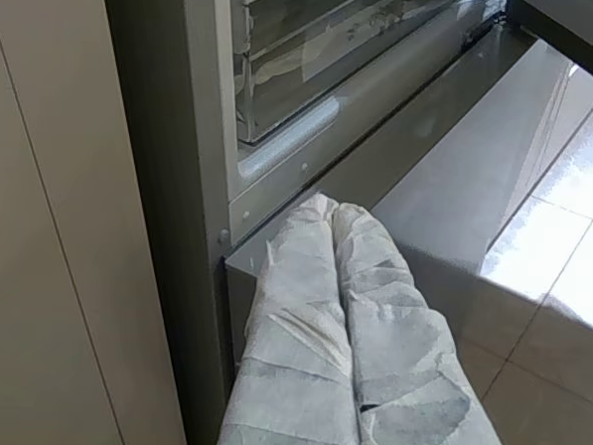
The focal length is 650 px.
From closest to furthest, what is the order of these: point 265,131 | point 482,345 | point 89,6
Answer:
point 89,6
point 265,131
point 482,345

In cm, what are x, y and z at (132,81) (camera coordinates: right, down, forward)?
(-11.0, -9.4, 43.6)

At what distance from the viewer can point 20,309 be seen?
403 millimetres

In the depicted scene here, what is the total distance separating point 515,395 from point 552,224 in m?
0.548

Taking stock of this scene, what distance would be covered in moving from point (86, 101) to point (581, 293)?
132.1 centimetres

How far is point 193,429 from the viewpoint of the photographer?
682mm

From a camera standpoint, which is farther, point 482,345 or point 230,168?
point 482,345

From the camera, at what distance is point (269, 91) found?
1.719 ft

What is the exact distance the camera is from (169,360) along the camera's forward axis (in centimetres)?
56.3

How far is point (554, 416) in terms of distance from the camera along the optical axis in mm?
1197

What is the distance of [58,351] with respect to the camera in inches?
17.53

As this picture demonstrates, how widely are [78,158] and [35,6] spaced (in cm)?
9.3

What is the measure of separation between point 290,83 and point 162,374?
276 mm

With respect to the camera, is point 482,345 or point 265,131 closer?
point 265,131

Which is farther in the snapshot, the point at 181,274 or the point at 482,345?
the point at 482,345

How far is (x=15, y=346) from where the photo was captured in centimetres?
41.4

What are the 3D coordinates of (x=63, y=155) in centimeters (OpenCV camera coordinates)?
(-13.8, -4.0, 38.0)

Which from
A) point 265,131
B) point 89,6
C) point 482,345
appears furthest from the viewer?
point 482,345

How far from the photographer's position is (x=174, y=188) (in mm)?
483

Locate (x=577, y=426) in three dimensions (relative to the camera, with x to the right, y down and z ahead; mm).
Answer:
(517, 377, 1183)

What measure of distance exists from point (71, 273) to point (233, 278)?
0.151m

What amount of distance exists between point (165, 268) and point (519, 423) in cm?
89.4

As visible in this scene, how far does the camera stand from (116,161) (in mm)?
415
